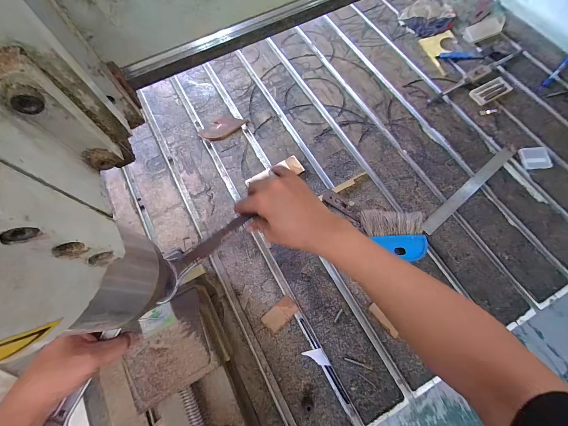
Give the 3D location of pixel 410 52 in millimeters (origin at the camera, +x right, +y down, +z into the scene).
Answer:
(359, -457, 721)

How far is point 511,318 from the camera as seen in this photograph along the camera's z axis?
1.598 ft

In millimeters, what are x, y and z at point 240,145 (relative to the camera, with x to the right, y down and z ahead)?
(-108, -167, 622)

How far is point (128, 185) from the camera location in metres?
0.593

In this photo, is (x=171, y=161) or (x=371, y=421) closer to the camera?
(x=371, y=421)

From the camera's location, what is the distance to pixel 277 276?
516 mm

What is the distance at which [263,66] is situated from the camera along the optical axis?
2.323 ft

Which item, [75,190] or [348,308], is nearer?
[75,190]

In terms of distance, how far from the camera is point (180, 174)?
0.597 metres

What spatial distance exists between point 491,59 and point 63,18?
3.047 ft

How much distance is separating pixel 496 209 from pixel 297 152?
0.467 meters

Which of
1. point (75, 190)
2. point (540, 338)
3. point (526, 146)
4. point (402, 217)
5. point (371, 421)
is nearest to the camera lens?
point (75, 190)

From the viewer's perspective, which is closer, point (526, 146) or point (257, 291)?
point (257, 291)

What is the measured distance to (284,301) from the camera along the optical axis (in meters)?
0.491

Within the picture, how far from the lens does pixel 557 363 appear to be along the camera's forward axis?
1.171 metres

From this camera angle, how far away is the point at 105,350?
0.868 feet

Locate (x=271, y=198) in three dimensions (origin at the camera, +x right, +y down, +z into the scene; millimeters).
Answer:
(-14, -17, 296)

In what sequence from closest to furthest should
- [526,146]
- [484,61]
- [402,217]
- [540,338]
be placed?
[402,217], [526,146], [484,61], [540,338]

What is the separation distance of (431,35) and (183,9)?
77.5cm

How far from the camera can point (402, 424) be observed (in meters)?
1.062

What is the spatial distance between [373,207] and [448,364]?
347 mm

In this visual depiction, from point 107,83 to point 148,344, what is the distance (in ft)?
1.146

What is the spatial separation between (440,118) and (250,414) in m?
0.762
